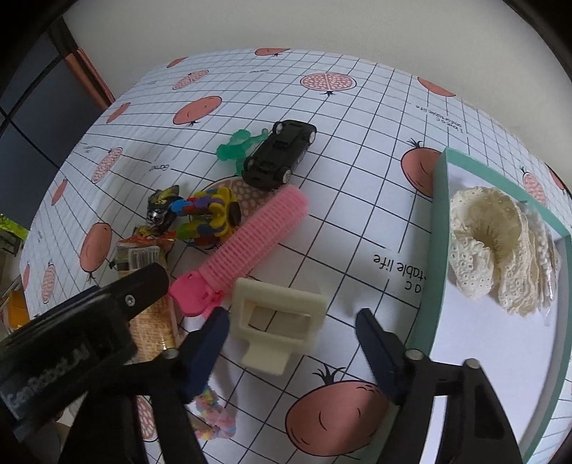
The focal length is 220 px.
### Give three numbers, x, y, z, in centimeters: the position of the black toy car relative to the camera, with axes x right, y down, z forward.
(-0.3, -7.2, 16.1)

### Give me the signed offset of the pink hair roller from the camera along each of the axes x right, y down, z forward, in centimeters.
(-2.4, 0.1, 14.1)

### What is the position of the green toy soldier expressed in the camera frame? Axes: x right, y down, z forward. Answer in centimeters.
(-4.6, -9.4, 18.6)

